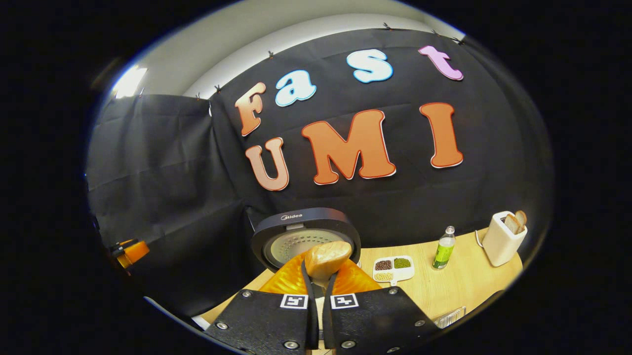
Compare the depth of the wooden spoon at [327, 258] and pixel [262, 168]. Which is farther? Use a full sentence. In terms of distance to the camera, between the wooden spoon at [327, 258] and pixel [262, 168] the larger belongs to pixel [262, 168].
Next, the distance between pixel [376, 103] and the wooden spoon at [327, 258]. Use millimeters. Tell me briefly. Straight-line distance, pixel [376, 103] to the wooden spoon at [327, 258]: 681 millimeters.
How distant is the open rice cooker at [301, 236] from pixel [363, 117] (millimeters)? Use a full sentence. As the crow flies, pixel [363, 117] to the open rice cooker at [301, 236] is 572 millimeters.
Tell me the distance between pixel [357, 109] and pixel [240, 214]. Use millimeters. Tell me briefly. From pixel [357, 109] to pixel [240, 214] it is 1075 millimeters.
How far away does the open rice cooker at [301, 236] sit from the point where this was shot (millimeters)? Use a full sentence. The photo places the open rice cooker at [301, 236] at a depth of 296 millimeters.
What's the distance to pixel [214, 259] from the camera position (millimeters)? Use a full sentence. The estimated depth of pixel [214, 259] from the camera is 717 millimeters.
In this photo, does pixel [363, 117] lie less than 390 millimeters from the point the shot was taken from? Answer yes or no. No.
